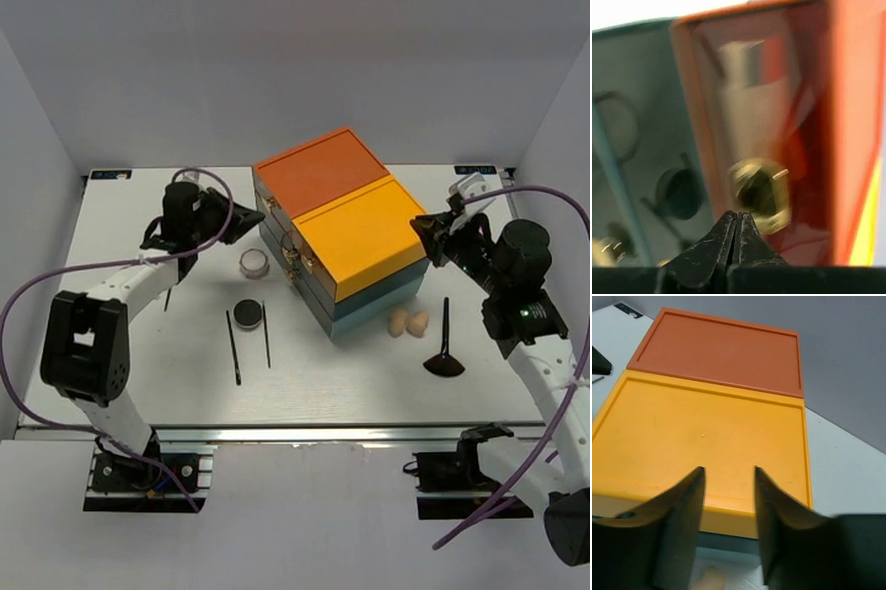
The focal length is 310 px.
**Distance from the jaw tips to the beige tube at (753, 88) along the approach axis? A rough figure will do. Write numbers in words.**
three centimetres

